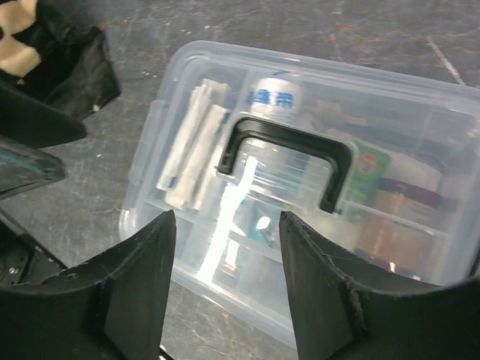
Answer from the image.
Is the pointing axis of your fingers within 26 mm of the black handle?
(A) Yes (B) No
B
what's the forward distance to the black handle from the fingertips along the gripper's axis
(A) 52 mm (B) 27 mm
A
